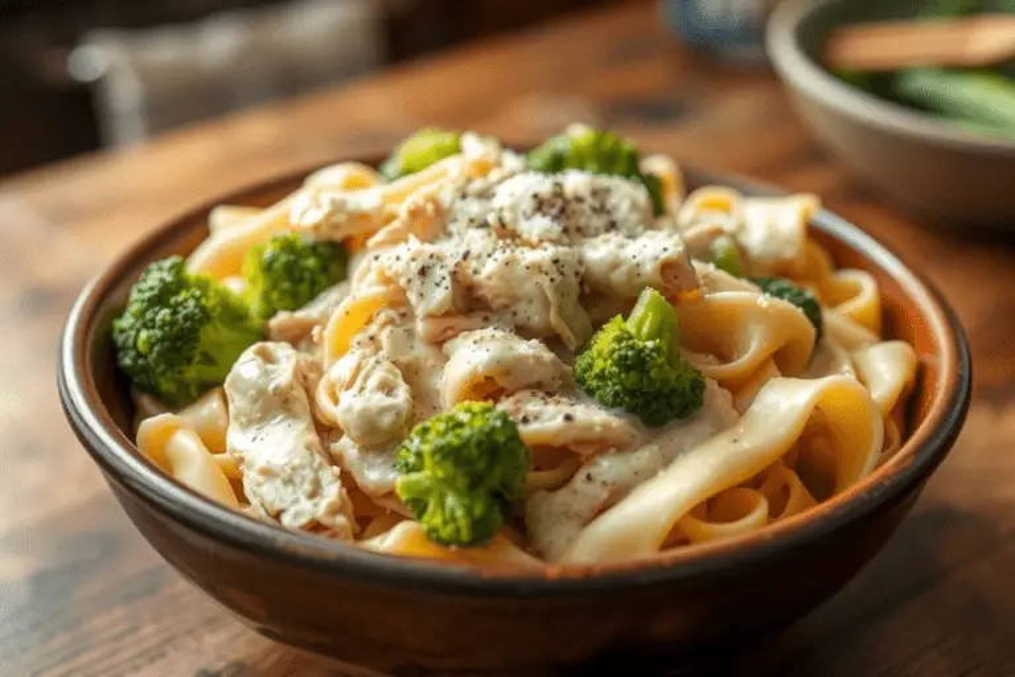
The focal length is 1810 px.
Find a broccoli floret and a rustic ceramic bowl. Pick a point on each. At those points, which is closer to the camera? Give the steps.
Broccoli floret: at (180, 332), depth ≈ 44.5 cm
Rustic ceramic bowl: at (514, 602), depth ≈ 35.7 cm
Compare the depths: 35.7 < 44.5
Closer: rustic ceramic bowl
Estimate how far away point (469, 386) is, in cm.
41.3
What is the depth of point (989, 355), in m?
0.567
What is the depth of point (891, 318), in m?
0.488
